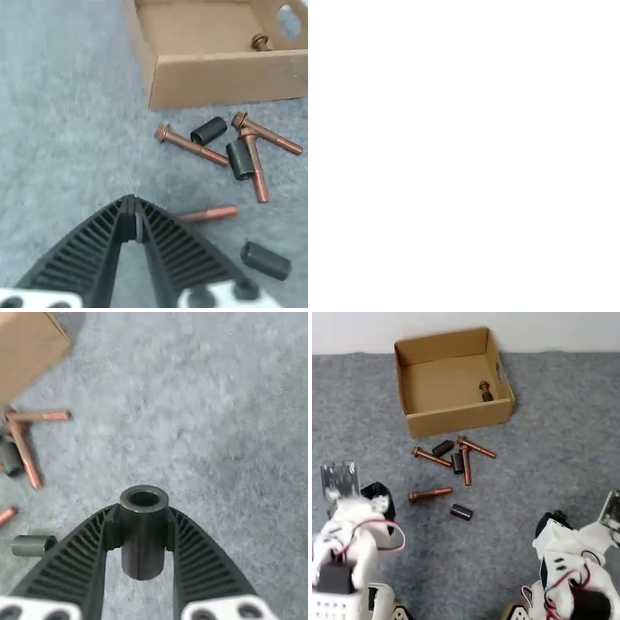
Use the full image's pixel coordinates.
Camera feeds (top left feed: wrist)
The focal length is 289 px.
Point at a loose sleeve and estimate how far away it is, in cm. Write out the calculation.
Pixel: (266, 260)
Edges: (260, 271), (271, 251)
Apparent size = sqrt((271 - 260)^2 + (271 - 251)^2) = 23 px
Real size ≈ 1.8 cm
Distance = focal length * real size / apparent size = 289 * 1.8 / 23 = 22.6 cm
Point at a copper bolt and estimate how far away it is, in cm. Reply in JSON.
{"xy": [208, 214], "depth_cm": 24.2}
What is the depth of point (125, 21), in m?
0.364
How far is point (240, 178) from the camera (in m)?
0.268
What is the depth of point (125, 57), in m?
0.338
